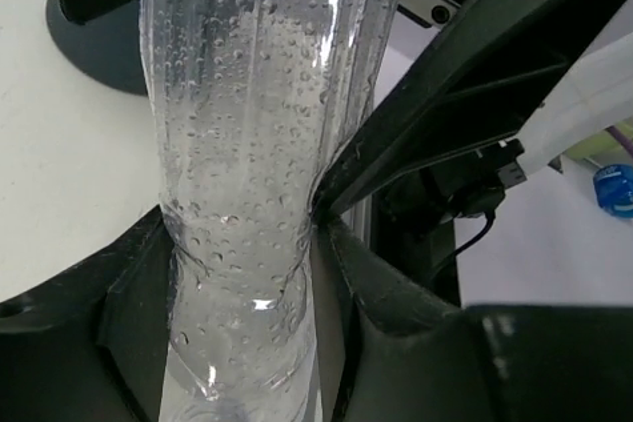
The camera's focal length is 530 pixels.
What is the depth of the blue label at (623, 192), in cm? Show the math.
True size ≈ 8.5 cm
Edge pixels: (623, 164), (623, 218)
Size in the image = 218 - 164 = 54 px
Distance = focal length * true size / size in the image = 530 * 8.5 / 54 = 83.4 cm
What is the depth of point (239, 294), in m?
0.146
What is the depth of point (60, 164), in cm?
39.2
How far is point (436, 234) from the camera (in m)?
0.554
